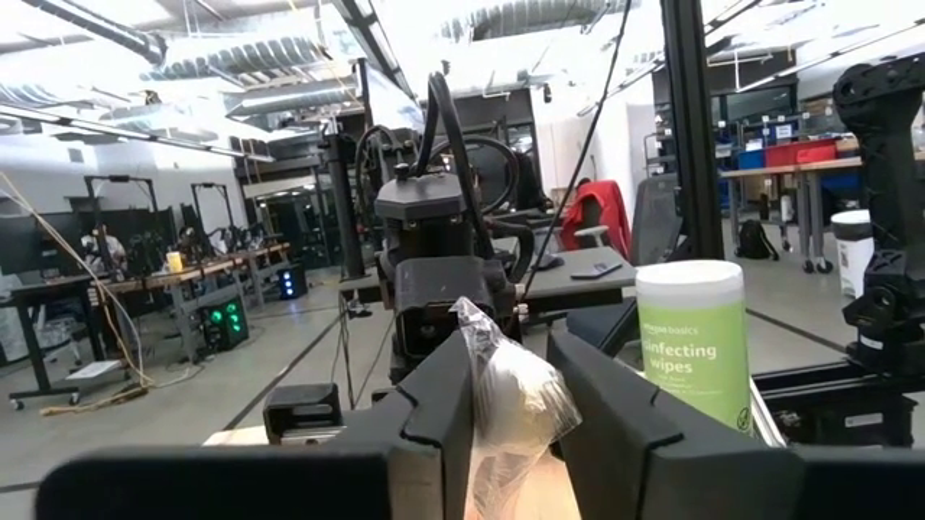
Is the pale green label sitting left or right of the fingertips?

right

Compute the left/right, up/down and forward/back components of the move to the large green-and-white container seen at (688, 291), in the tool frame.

21.1 centimetres right, then 12.9 centimetres down, then 33.4 centimetres forward

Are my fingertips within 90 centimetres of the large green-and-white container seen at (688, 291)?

yep

